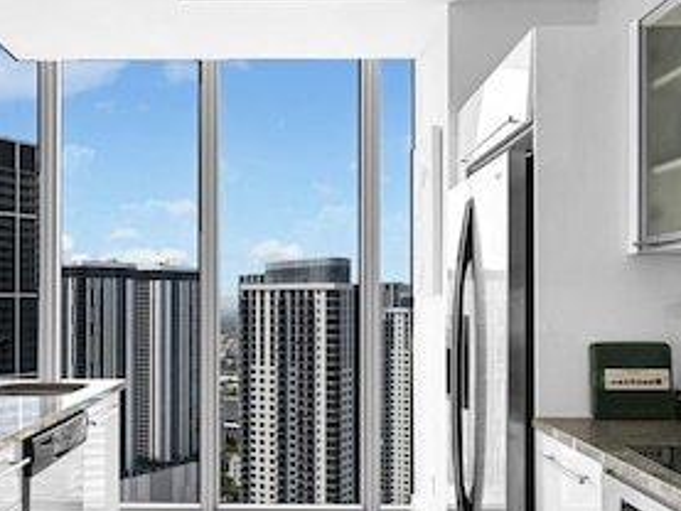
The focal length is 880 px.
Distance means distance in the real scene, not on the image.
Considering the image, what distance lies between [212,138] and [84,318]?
1.36 meters

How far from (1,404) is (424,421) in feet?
8.51

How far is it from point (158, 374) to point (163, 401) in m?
0.17

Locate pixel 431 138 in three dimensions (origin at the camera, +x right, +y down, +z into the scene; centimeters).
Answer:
(46, -59, 461)

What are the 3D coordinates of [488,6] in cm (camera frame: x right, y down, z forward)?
(67, -114, 423)

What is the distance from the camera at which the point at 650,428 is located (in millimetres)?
2583

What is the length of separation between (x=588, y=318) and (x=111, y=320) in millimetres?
3334

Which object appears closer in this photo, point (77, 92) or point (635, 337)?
point (635, 337)

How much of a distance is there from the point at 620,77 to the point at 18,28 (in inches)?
121

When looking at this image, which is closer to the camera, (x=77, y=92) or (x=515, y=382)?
(x=515, y=382)

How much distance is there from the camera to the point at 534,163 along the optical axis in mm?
2828

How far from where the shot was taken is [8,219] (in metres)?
5.33

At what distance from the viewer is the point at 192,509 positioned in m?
5.19

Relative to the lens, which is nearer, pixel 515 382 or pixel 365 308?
pixel 515 382

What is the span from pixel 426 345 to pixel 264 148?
1.58m

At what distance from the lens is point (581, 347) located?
9.24 ft

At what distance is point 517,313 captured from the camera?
111 inches

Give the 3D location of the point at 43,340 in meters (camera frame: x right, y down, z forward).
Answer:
(-1.85, 0.53, 5.29)

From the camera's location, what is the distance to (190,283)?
210 inches

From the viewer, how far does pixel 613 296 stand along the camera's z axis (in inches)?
112

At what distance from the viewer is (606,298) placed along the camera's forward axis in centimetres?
284
